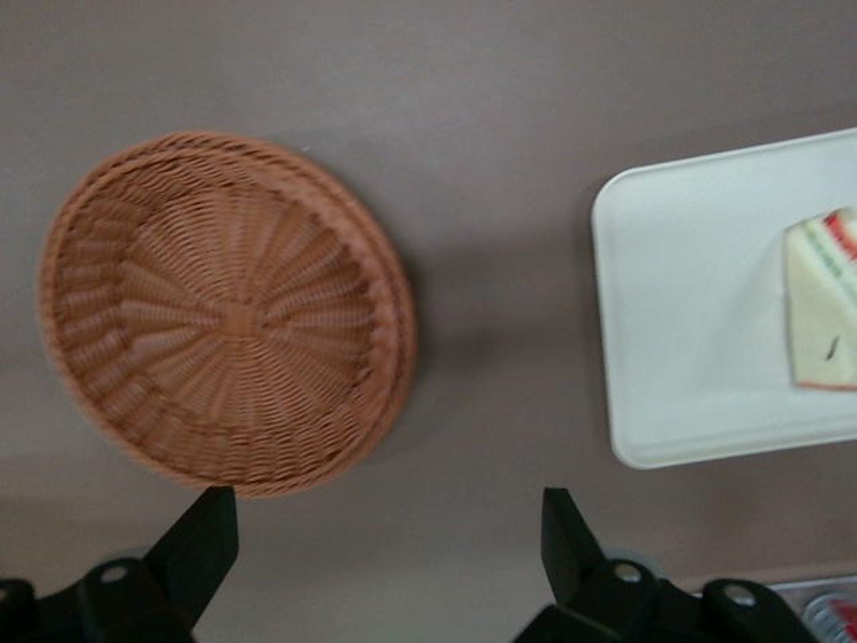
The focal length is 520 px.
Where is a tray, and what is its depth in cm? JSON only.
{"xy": [670, 323], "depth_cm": 44.1}
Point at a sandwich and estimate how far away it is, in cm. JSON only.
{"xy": [828, 300], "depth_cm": 41.3}
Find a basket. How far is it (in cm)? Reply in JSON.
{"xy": [222, 308], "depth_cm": 43.3}
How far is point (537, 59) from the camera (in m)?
0.384
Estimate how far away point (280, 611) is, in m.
0.549
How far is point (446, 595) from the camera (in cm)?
53.6
